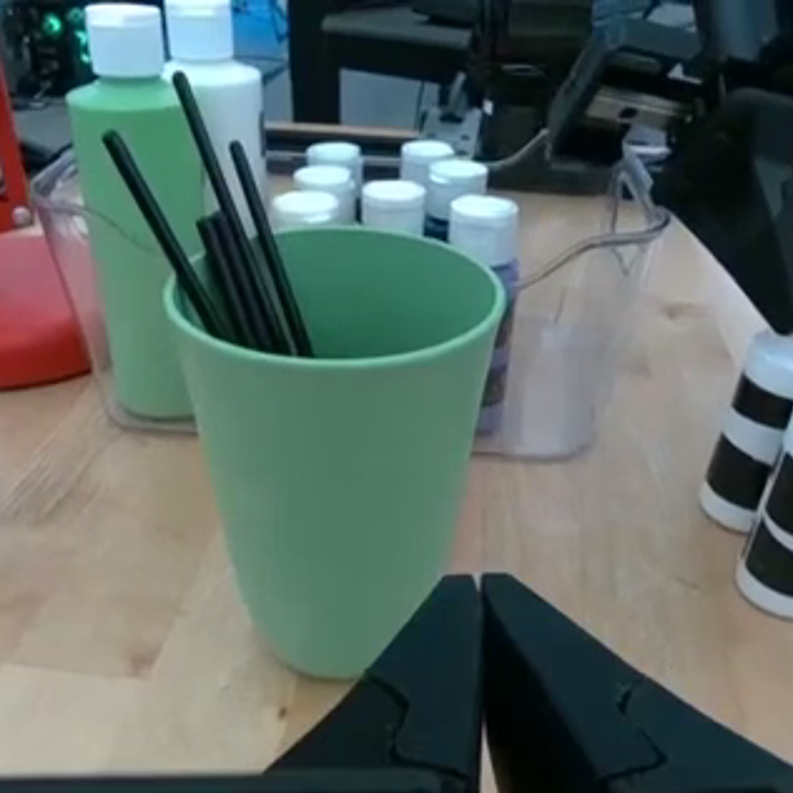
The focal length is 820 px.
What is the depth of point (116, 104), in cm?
29.8
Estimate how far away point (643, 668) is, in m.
0.27
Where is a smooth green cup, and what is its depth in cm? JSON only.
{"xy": [335, 452], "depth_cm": 19.7}
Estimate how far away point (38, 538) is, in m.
0.31
